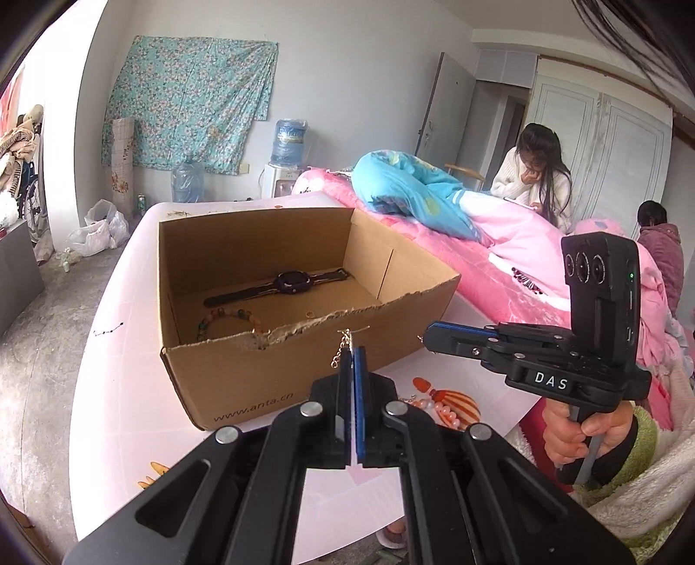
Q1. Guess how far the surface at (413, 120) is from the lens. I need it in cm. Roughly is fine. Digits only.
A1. 220

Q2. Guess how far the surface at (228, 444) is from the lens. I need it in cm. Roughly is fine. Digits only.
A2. 6

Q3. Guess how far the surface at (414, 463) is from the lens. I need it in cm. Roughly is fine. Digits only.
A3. 6

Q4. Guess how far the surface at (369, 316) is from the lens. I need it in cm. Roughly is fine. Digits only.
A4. 21

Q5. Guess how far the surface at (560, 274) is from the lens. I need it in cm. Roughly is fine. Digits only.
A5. 48

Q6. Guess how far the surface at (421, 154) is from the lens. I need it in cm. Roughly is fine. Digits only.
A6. 242

